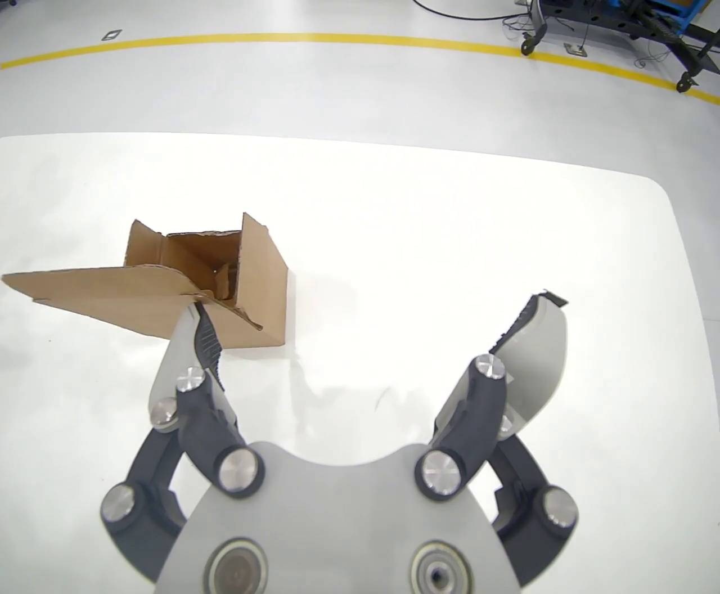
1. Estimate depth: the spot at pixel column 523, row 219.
297 mm
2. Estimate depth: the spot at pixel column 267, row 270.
212 mm
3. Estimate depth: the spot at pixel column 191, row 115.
1233 mm
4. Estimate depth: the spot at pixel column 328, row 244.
294 mm
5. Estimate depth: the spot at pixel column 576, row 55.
1378 mm
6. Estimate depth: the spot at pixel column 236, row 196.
318 mm
